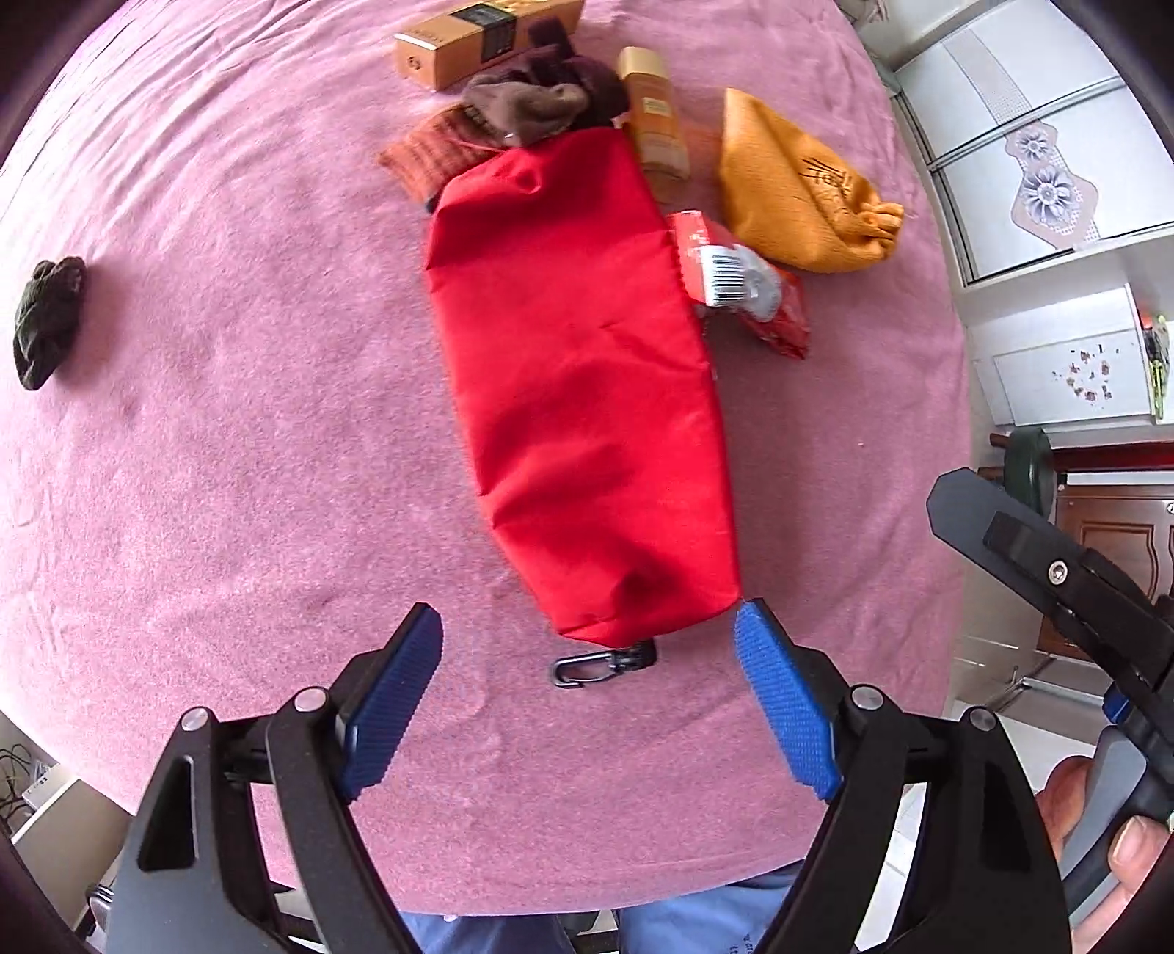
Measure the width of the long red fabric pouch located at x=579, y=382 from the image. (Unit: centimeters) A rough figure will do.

The long red fabric pouch located at x=579, y=382: about 9 centimeters.

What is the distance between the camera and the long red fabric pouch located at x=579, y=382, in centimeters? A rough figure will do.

16 centimeters.

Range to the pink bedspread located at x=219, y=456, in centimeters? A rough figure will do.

Maybe 14 centimeters.

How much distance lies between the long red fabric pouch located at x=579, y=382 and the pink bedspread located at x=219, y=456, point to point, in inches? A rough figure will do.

It's about 6 inches.

